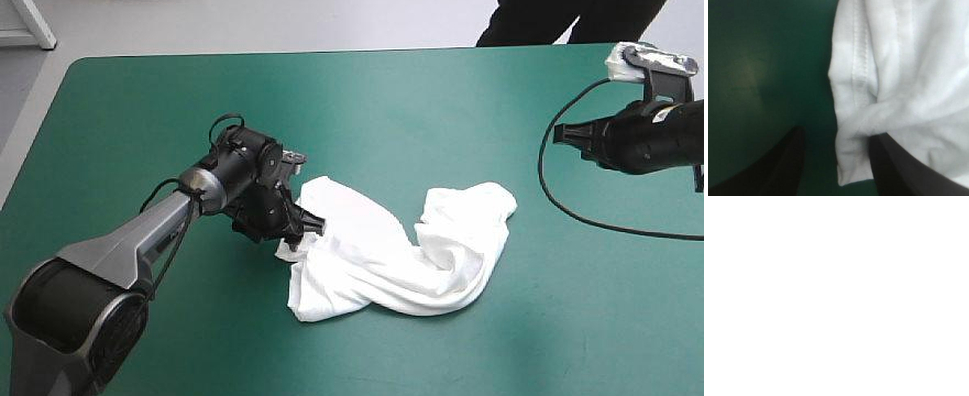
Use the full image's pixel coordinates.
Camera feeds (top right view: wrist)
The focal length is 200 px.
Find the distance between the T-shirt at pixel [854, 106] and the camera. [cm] The camera is 11.1cm from the T-shirt at pixel [854, 106].
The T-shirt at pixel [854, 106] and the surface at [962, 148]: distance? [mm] Looks like 69mm.
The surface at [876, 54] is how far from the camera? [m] Close to 0.099m.
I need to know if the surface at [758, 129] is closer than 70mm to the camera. no
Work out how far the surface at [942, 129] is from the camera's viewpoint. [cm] The camera is 11.5cm from the surface at [942, 129].
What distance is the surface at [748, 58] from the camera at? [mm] It's about 109mm away.
